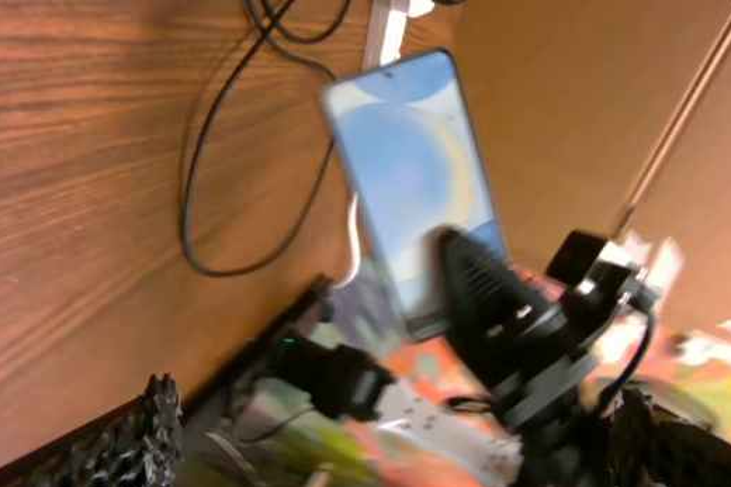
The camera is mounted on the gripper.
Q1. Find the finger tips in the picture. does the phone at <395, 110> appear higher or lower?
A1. The phone at <395, 110> is higher in the picture.

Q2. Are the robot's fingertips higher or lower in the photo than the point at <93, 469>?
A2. In the photo, the robot's fingertips appear higher than the point at <93, 469>.

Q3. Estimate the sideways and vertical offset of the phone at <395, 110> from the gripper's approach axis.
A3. To center the phone at <395, 110> on the tool axis, the gripper moves 0.1 inches to the left and 1.3 inches up.

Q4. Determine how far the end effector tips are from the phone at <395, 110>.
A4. Right now, the phone at <395, 110> is 7.7 inches from the gripper tips.

